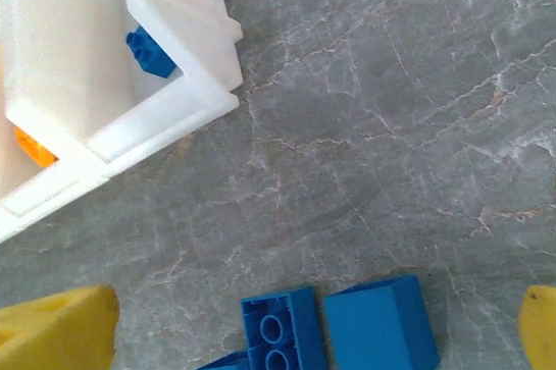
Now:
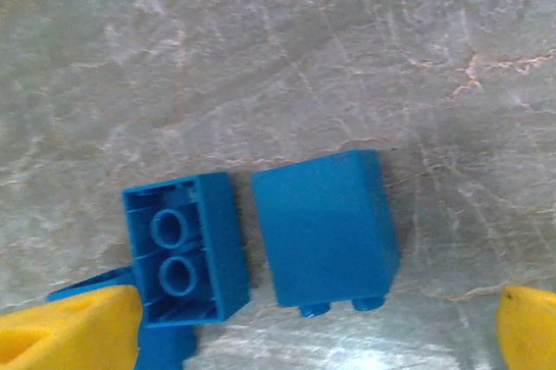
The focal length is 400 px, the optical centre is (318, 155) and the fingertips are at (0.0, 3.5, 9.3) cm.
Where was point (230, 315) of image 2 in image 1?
out of view
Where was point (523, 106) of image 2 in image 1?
[523, 247]
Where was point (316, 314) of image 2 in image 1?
out of view
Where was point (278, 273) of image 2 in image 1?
out of view
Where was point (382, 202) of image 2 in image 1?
[422, 316]
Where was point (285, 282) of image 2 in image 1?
out of view
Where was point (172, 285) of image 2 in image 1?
out of view
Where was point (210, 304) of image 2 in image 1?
out of view
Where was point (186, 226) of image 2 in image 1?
[282, 328]
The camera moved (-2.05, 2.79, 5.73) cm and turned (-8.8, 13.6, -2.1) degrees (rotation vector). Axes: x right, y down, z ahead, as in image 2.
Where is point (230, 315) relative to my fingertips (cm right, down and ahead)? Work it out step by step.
In image 1: out of view, so can't triangulate
Depth ≈ 12.9 cm
Right of the camera = (x - centre x) * depth / focal length = (230 - 318) * 12.9 / 400 = -2.8 cm
Down from the camera = (y - centre y) * depth / focal length = (315 - 155) * 12.9 / 400 = 5.2 cm
Offset = (right, down, depth) - fingertips = (-2.8, 5.2, 12.9) - (0.0, 3.5, 9.3) = (-2.8, 1.7, 3.6) cm
Between the fingers? no
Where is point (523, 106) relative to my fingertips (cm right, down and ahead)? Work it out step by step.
In image 1: (523, 247)
Lens distortion: small
Corrected for the turn = (523, 247) rotated by (8.8, -13.6, 2.1) degrees = (409, 184)
Parallax in x = 409 - 523 = -114 px
Pixels from centre = 409 - 318 = 91 px
Depth = (focal length * move right - pixels from centre * move ahead) / parallax = (400 * (-2.05) - 91 * 5.73) / (-114) = (-820 - 521.43) / (-114) = -1341.43 / (-114) = 11.8 cm
Right of the camera = (x - centre x) * depth / focal length = (523 - 318) * 11.8 / 400 = 6.0 cm
Down from the camera = (y - centre y) * depth / focal length = (106 - 155) * 11.8 / 400 = -1.4 cm
Offset = (right, down, depth) - fingertips = (6.0, -1.4, 11.8) - (0.0, 3.5, 9.3) = (6.0, -4.9, 2.5) cm
Between the fingers? no
